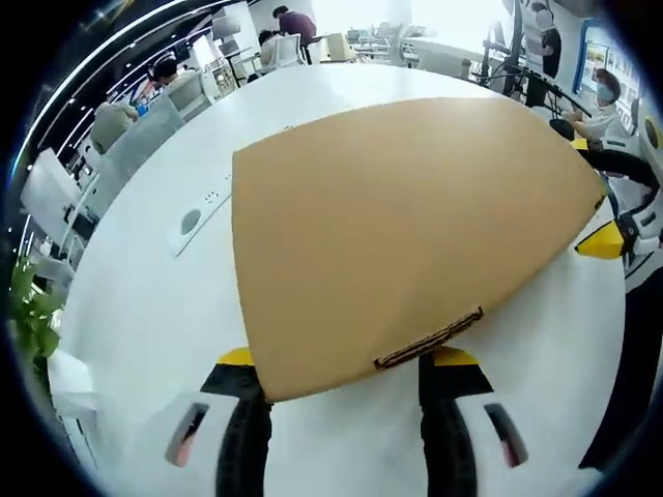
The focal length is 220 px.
Operator: Tell me the distance from the viewpoint to the spot at pixel (276, 152). Give it in centimeters.
Robot: 11.7 centimetres
Operator: Tell me the distance from the viewpoint to the spot at pixel (357, 229). Give it in centimeters.
Robot: 8.7 centimetres
Operator: Tell me the distance from the viewpoint to the spot at pixel (439, 402). Give it in centimeters.
Robot: 5.9 centimetres
Operator: Tell me the distance from the viewpoint to the spot at pixel (369, 355). Give it in centimeters.
Robot: 6.6 centimetres
Operator: Tell me the distance from the viewpoint to the spot at pixel (223, 108). Give it in centimeters.
Robot: 49.1 centimetres
Operator: Tell me the distance from the viewpoint to the spot at pixel (309, 193). Give it in centimeters.
Robot: 9.9 centimetres
Operator: I'm wondering how far the spot at pixel (439, 402) is from the spot at pixel (223, 108). Give it in centimeters.
Robot: 77.4 centimetres
Operator: How far does the spot at pixel (348, 230) lie from the point of view of this shot in centimeters?
Robot: 8.8 centimetres
